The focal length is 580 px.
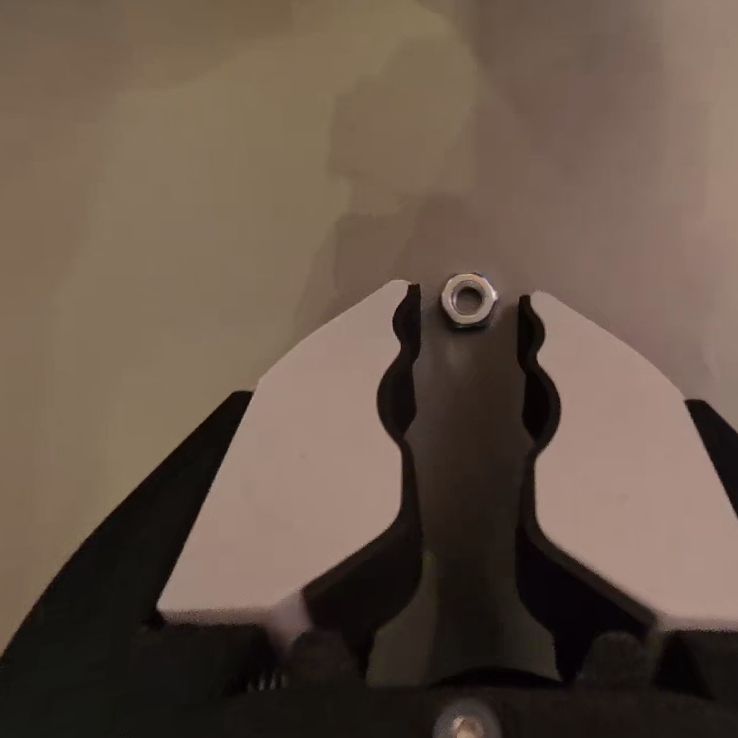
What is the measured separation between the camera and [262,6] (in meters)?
0.167

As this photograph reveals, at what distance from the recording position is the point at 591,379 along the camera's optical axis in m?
0.094

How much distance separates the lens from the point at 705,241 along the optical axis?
0.130 metres

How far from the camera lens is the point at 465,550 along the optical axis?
145 mm

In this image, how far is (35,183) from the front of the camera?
7.28 inches

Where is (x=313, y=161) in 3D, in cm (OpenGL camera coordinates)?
(-1.4, 5.8, -16.1)

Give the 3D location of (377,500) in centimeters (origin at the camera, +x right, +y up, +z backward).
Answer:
(0.2, -1.7, -7.8)

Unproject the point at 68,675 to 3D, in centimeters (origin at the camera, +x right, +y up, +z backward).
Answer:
(-2.9, -3.0, -6.6)

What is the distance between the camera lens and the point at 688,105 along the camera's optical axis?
0.132m

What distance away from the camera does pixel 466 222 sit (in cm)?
14.8

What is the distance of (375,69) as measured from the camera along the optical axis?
15.7 centimetres

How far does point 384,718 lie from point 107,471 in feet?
0.456

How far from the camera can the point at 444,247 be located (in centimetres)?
14.9
